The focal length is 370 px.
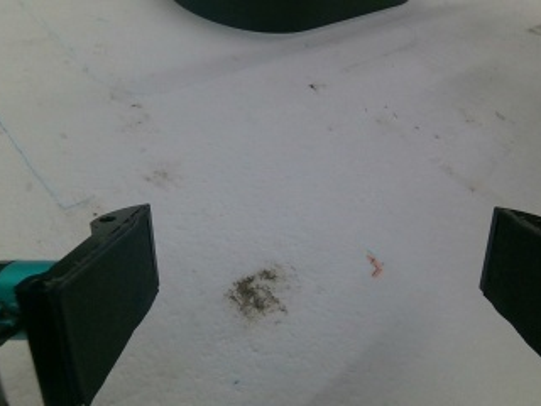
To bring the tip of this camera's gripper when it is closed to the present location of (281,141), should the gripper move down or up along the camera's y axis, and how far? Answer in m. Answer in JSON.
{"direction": "up", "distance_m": 0.043}

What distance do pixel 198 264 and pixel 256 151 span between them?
0.077 meters

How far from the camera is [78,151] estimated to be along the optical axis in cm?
18.0

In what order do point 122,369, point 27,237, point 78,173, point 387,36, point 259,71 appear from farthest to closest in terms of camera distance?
point 387,36
point 259,71
point 78,173
point 27,237
point 122,369

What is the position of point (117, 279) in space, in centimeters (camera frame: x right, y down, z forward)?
(-3.2, 1.6, 7.8)

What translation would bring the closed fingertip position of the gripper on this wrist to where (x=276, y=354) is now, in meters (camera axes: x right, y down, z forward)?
(-0.011, 0.048, 0.021)

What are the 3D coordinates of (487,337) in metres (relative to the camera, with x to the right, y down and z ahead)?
(0.093, 0.058, 0.153)

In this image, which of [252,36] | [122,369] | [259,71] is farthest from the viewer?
[252,36]

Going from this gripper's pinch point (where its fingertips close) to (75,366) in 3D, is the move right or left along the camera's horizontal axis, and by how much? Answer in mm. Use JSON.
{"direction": "left", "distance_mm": 47}

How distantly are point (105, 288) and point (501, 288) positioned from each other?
0.300ft

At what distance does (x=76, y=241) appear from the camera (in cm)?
15.0

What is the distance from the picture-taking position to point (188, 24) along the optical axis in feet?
0.922

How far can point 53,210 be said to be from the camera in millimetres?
157

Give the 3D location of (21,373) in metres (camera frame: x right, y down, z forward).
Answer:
(-0.066, 0.045, 0.099)

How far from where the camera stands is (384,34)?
336 mm

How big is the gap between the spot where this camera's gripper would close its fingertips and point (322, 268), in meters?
0.054

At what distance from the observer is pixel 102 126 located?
0.638 feet

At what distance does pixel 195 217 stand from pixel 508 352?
14.7 centimetres

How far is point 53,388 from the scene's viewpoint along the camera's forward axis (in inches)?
2.47

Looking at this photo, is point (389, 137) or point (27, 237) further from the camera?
point (389, 137)

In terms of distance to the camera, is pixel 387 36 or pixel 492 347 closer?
pixel 492 347

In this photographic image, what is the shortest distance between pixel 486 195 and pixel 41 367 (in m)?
0.229

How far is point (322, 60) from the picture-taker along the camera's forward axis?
283mm

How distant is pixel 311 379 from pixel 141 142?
139 millimetres

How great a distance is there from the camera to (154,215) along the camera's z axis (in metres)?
0.164

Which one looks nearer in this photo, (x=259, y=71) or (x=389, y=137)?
(x=389, y=137)

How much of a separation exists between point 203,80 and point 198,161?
0.075m
